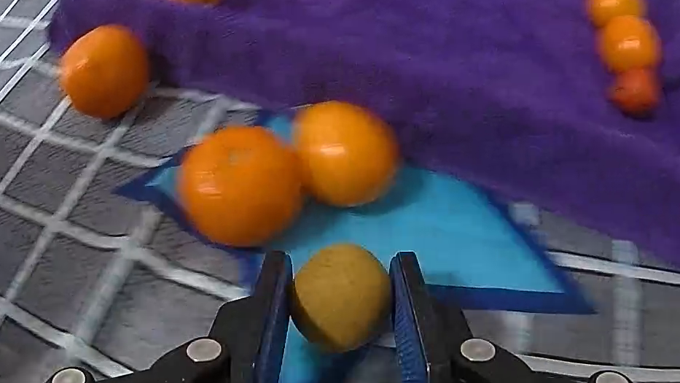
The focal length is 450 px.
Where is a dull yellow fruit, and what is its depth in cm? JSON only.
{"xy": [341, 294], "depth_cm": 10.4}
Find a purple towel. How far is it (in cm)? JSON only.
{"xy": [442, 17], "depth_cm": 22.7}
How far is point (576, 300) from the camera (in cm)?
12.9
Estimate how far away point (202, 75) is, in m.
0.185
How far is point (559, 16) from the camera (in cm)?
23.7
